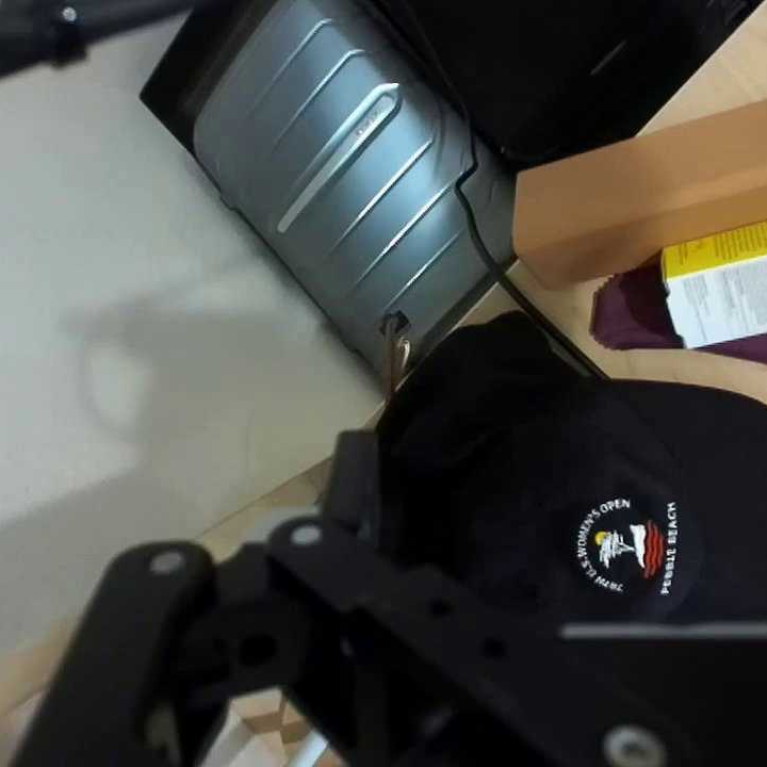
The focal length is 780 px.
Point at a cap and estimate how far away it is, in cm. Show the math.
Location: (601, 475)
Endpoints: (555, 622), (644, 381)
Apparent size = √((644 − 555)² + (622 − 381)²) = 257 px
Physical size ≈ 14.5 cm
Depth = focal length × physical size / apparent size = 780 × 14.5 / 257 = 44.0 cm
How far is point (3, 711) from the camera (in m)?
0.24
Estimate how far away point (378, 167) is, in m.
1.08
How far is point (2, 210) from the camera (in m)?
0.86
